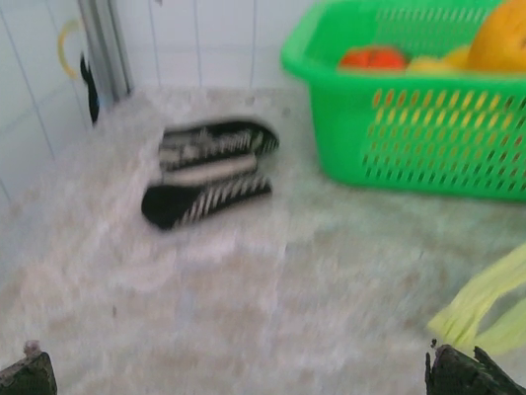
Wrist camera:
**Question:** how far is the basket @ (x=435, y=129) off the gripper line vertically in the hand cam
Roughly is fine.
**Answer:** up: 2 centimetres

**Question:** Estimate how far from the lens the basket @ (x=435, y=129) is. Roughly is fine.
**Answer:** 24 centimetres

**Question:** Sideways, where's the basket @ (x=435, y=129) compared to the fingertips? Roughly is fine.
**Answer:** right: 12 centimetres

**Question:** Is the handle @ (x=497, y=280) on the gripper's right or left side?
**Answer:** right

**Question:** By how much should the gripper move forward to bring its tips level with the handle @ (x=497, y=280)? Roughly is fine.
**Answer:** 8 centimetres

